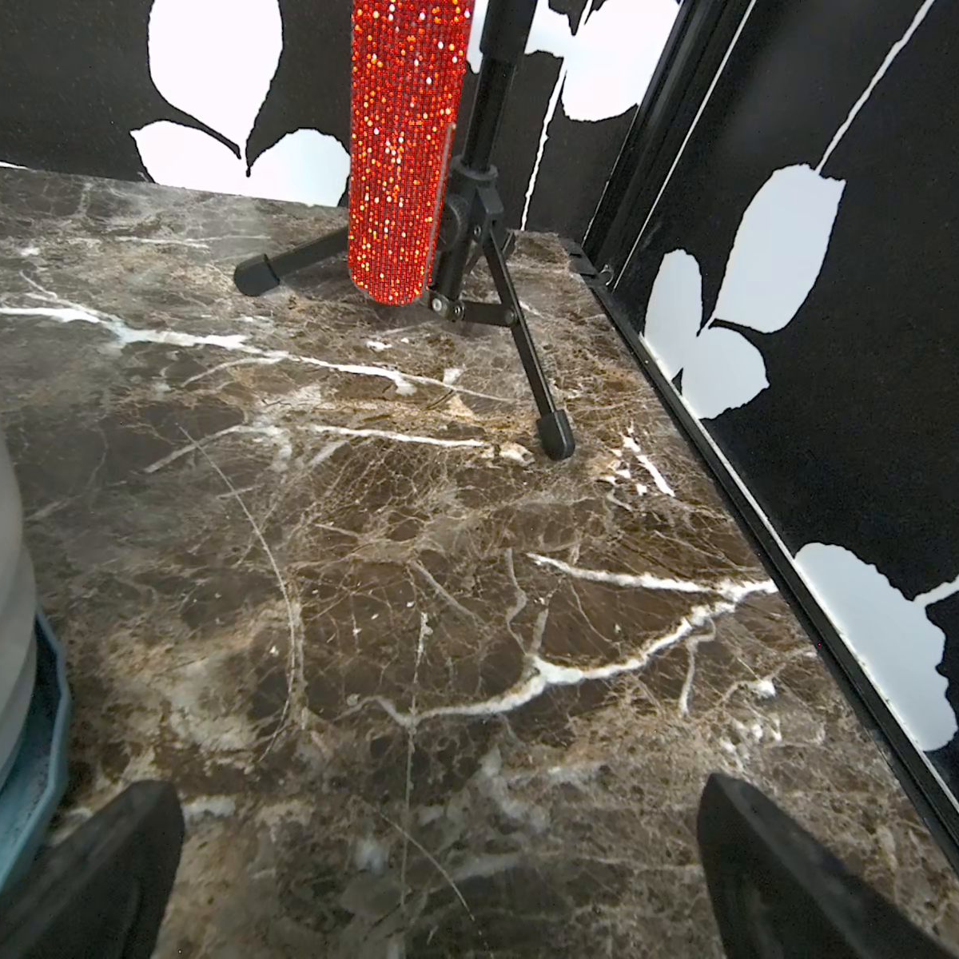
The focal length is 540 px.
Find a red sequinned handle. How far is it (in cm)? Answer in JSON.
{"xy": [410, 34], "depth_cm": 16.3}
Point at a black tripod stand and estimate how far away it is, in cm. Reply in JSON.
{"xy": [474, 231], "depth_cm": 25.7}
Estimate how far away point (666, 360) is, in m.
0.425
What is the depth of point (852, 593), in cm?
29.5
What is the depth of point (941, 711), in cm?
25.8
